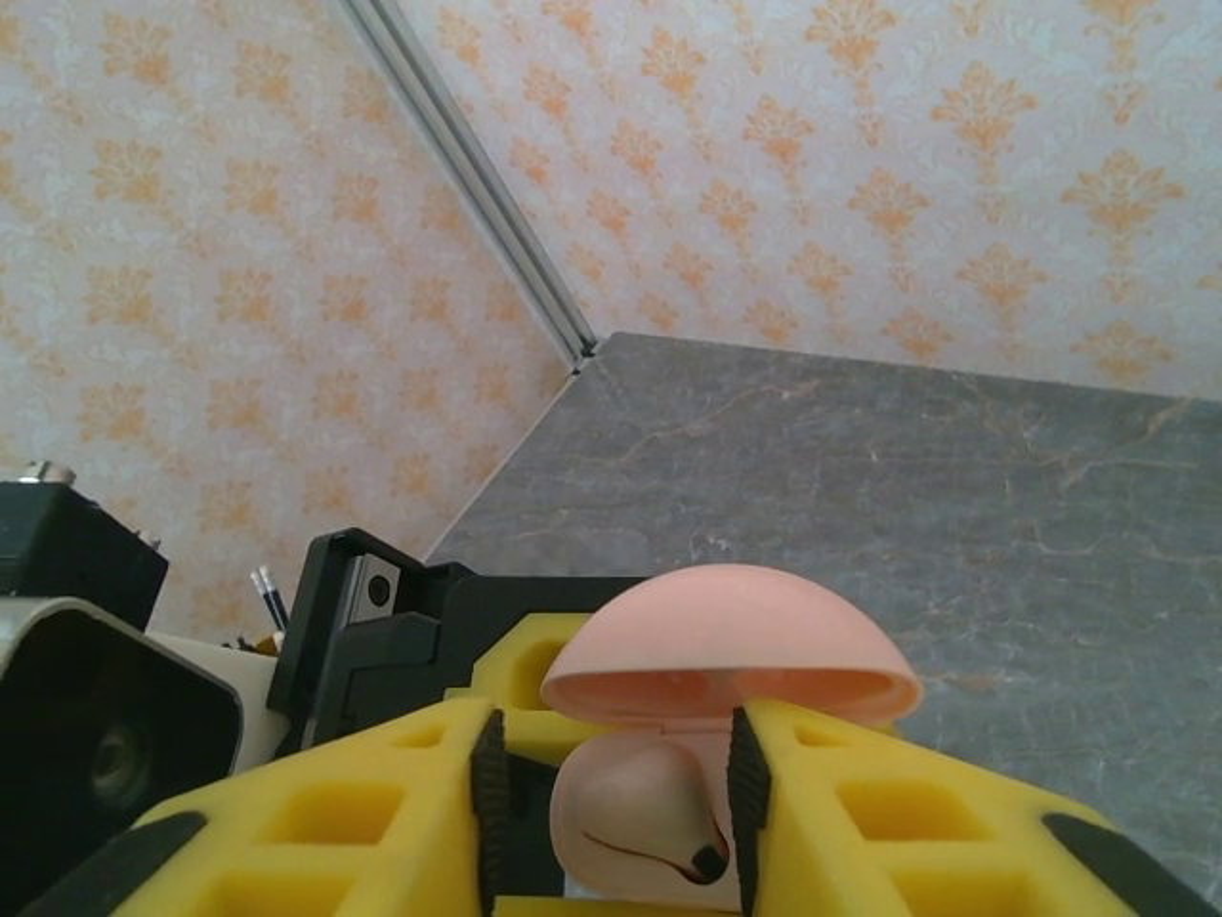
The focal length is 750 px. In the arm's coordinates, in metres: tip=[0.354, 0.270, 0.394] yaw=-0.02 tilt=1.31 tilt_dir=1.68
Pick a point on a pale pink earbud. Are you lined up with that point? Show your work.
Pale pink earbud: pixel (646, 807)
Where the gripper would land if it went straight down: (644, 756)
Error right in the image ≈ -0.001 m
Error up in the image ≈ -0.005 m
Image right, in the arm's axes = (cos(yaw), sin(yaw)) = (cos(-0.02), sin(-0.02)) = (1.000, -0.020)
Image up, in the arm's axes = (-sin(yaw), cos(yaw)) = (0.020, 1.000)
Move = error right · image right + error up · image up = -0.001 · (1.000, -0.020) + (-0.005) · (0.020, 1.000) = (-0.001, -0.005) m
Goal = tip + move = (0.354, 0.270) + (-0.001, -0.005) = (0.353, 0.265) m
Distance to move = √((-0.001)² + (-0.005)²) = 0.005 m
Lined up (within 0.02 m)? 0.005 < 0.02, so yes
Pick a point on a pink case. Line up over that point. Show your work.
Pink case: pixel (697, 640)
Where the gripper would land if it went straight down: (644, 756)
Error right in the image ≈ 0.014 m
Error up in the image ≈ 0.005 m
Image right, in the arm's axes = (cos(yaw), sin(yaw)) = (cos(-0.02), sin(-0.02)) = (1.000, -0.020)
Image up, in the arm's axes = (-sin(yaw), cos(yaw)) = (0.020, 1.000)
Move = error right · image right + error up · image up = 0.014 · (1.000, -0.020) + 0.005 · (0.020, 1.000) = (0.014, 0.005) m
Goal = tip + move = (0.354, 0.270) + (0.014, 0.005) = (0.368, 0.275) m
Distance to move = √(0.014² + 0.005²) = 0.015 m
Lined up before the move (within 0.02 m)? 0.015 < 0.02, so yes
